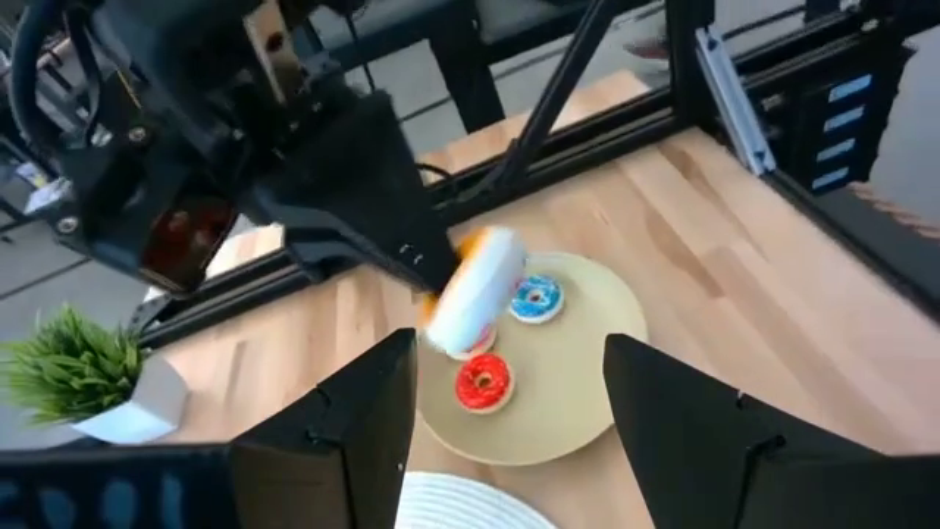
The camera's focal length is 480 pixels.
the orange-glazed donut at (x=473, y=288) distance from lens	17.0 cm.
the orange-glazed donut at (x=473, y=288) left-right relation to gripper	Left.
